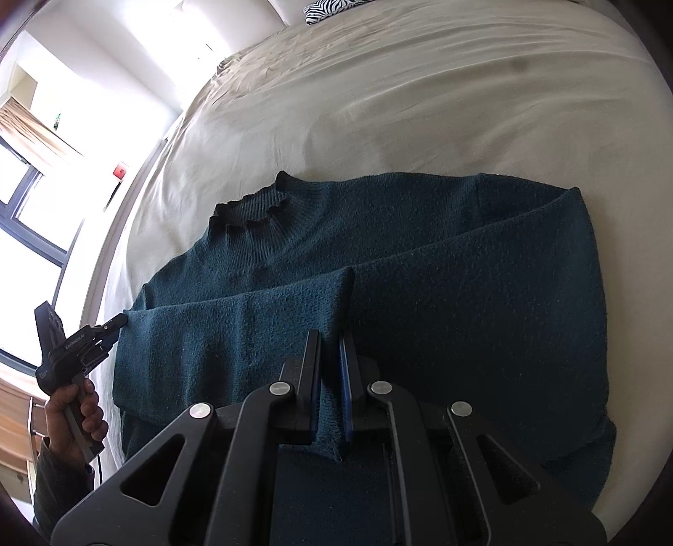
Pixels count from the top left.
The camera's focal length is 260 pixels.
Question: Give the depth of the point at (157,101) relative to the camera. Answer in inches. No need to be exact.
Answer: 56 inches

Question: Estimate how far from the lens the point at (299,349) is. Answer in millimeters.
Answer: 145 millimeters

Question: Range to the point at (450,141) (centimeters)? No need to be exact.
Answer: 17 centimeters

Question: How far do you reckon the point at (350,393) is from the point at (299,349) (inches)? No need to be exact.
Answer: 3 inches

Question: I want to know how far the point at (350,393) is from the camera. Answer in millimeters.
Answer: 75 millimeters

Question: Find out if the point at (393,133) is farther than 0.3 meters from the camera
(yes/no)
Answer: No

